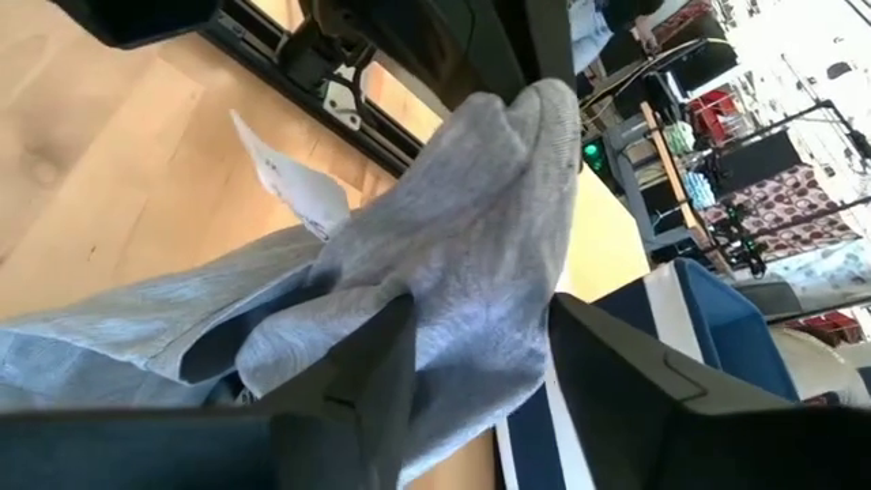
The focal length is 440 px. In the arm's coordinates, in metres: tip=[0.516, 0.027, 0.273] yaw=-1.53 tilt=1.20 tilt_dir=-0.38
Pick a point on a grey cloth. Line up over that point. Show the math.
Grey cloth: at (457, 242)
Going straight down, the gripper lands at: (475, 318)
Offset right in the picture: about -0.010 m
Offset up in the picture: about 0.015 m
Picture right, in the arm's axes = (cos(yaw), sin(yaw)) = (cos(-1.53), sin(-1.53)) = (0.041, -0.999)
Picture up, in the arm's axes = (-sin(yaw), cos(yaw)) = (0.999, 0.041)
Move = offset right * picture right + offset up * picture up = -0.010 * (0.041, -0.999) + 0.015 * (0.999, 0.041) = (0.015, 0.011) m
New position = tip + move = (0.516, 0.027) + (0.015, 0.011) = (0.531, 0.038) m
Distance to move = sqrt(0.015^2 + 0.011^2) = 0.019 m
Lined up before moving (within 0.02 m)? 0.019 < 0.02, so yes
